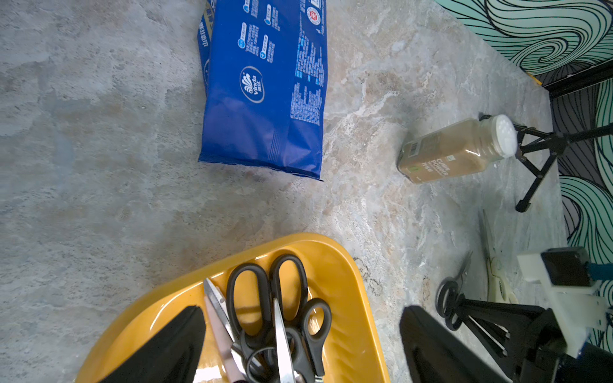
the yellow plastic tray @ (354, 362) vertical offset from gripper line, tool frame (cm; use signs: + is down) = +11.4
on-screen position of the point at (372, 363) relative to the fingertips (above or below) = below
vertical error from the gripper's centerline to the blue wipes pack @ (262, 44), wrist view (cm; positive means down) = -11.2
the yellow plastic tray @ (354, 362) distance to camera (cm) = 18.4
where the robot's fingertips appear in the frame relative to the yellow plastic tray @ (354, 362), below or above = above
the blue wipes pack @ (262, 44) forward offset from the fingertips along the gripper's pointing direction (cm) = 15.2
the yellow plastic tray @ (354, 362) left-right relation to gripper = right
